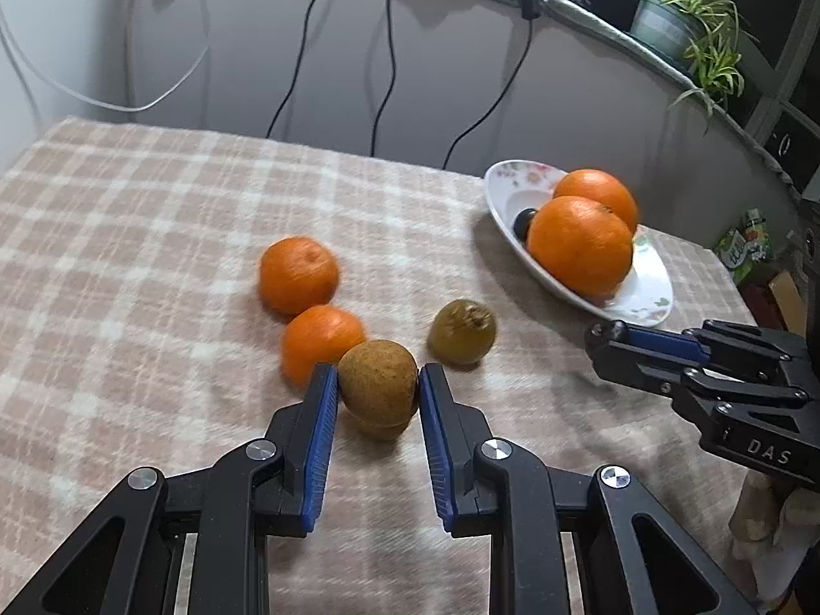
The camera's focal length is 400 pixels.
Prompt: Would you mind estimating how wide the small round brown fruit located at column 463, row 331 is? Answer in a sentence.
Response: I'd estimate 32 mm.

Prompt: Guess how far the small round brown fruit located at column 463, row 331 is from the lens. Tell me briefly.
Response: Estimated at 184 mm.

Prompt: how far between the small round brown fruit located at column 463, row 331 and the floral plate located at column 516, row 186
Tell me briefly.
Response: Looks like 174 mm.

